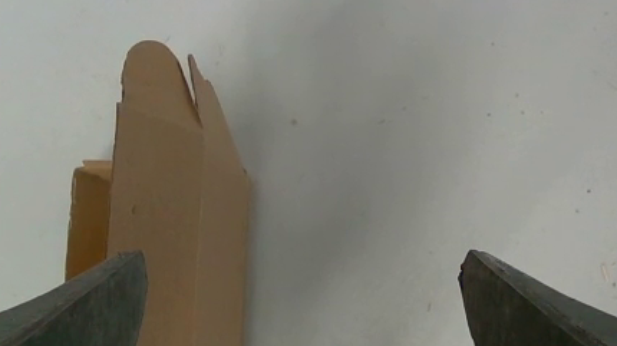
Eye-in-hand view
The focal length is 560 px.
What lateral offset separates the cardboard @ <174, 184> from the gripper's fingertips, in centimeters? Left 5 cm
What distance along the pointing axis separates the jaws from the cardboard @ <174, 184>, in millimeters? About 58 mm
